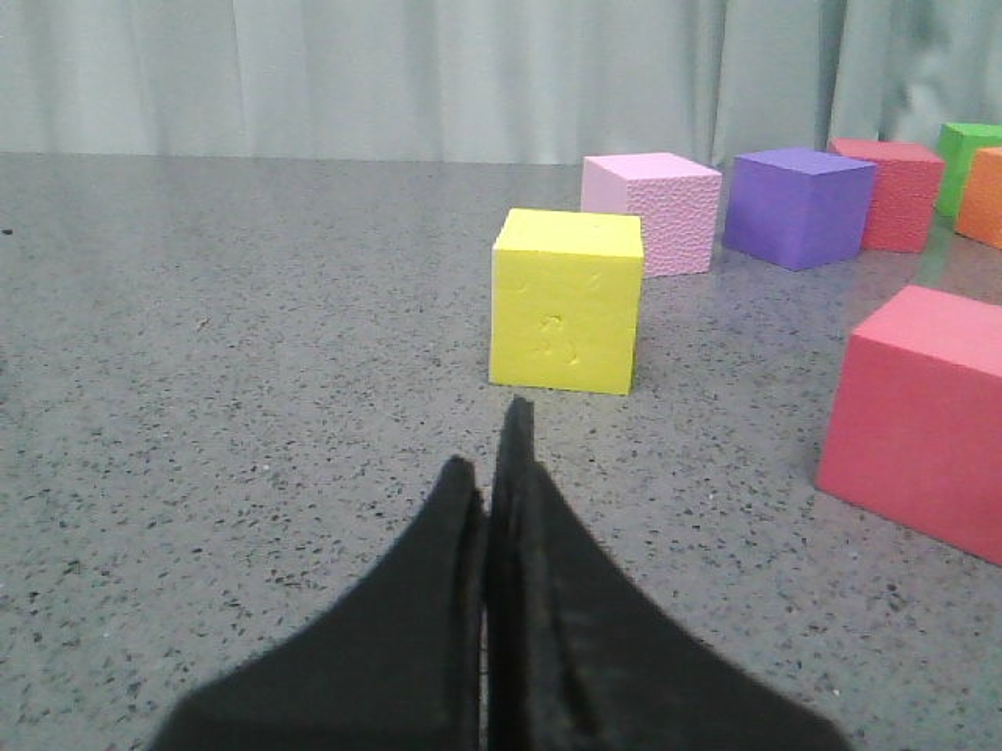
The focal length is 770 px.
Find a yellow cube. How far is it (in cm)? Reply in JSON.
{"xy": [569, 266], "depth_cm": 30.3}
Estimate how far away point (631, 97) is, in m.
0.720
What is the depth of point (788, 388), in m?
0.332
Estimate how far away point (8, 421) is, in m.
0.294
